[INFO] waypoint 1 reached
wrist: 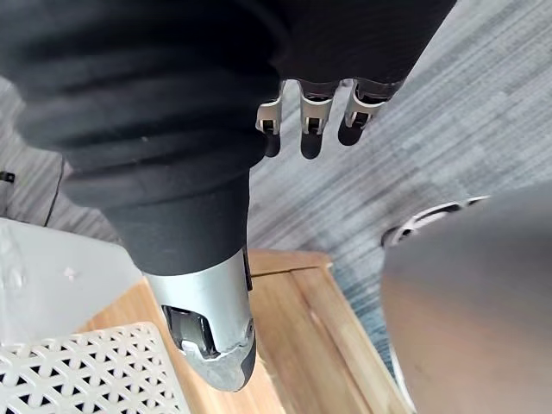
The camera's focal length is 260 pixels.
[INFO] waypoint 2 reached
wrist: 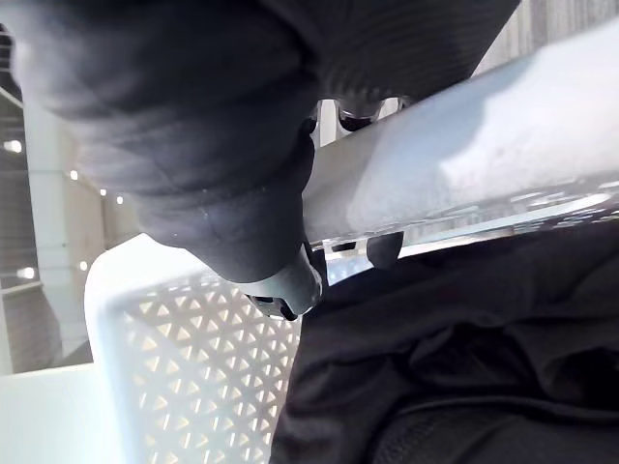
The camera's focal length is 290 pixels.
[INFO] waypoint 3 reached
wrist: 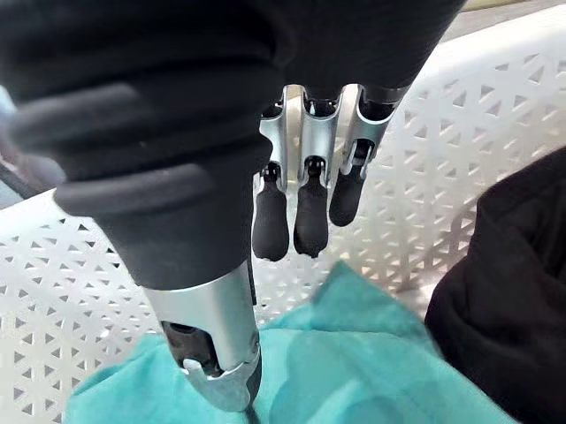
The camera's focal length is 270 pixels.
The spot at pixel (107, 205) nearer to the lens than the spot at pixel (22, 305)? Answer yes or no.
Yes

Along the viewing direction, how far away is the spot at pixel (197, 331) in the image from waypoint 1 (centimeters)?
7.4 cm

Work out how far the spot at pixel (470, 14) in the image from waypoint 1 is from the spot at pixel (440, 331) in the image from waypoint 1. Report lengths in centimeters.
76.1 cm

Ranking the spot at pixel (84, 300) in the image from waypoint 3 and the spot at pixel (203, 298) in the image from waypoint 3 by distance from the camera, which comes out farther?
The spot at pixel (84, 300) in the image from waypoint 3

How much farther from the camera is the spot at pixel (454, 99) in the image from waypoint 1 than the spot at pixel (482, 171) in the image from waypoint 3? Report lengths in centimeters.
41.2 cm

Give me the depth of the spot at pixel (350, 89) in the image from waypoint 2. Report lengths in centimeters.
7.5 cm

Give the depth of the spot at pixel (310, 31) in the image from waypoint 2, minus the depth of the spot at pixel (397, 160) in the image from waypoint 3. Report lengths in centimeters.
-9.9 cm

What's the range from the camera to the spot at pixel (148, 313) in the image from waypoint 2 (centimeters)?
15.6 cm

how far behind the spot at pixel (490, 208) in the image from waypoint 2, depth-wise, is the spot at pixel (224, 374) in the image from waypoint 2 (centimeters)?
11.5 cm

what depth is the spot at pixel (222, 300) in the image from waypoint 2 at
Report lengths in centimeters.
18.1 cm

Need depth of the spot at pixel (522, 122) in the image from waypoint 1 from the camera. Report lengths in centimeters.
50.9 cm

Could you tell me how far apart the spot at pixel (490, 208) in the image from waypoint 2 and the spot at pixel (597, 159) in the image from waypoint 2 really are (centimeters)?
2.3 cm

